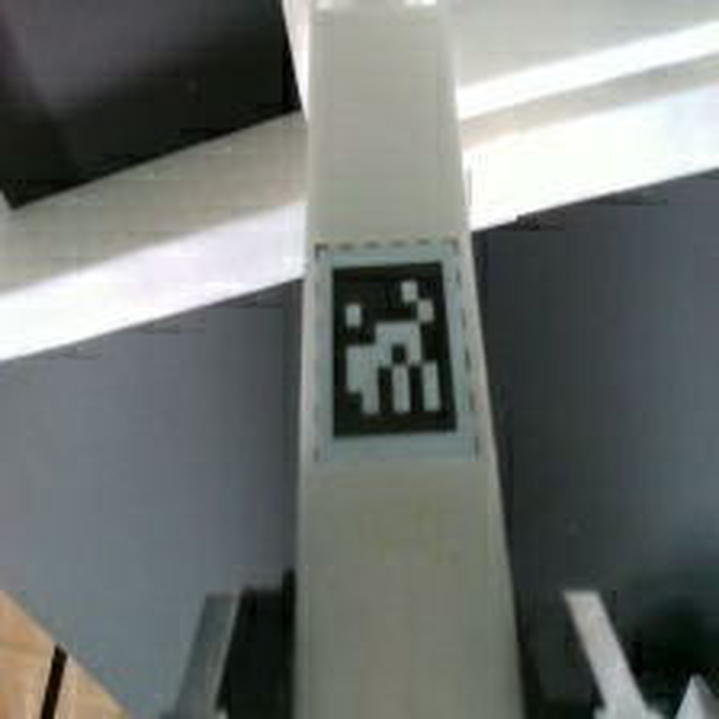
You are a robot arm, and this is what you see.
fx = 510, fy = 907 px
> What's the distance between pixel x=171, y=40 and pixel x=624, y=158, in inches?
Roughly 6.1 inches.
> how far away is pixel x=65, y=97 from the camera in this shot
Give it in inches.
Roughly 7.4 inches.
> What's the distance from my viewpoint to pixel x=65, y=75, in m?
Roughly 0.184 meters.
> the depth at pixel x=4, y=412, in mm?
Roughly 277 millimeters.
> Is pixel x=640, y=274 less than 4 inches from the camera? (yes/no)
No.
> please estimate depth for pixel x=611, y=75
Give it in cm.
Roughly 15.6 centimeters.
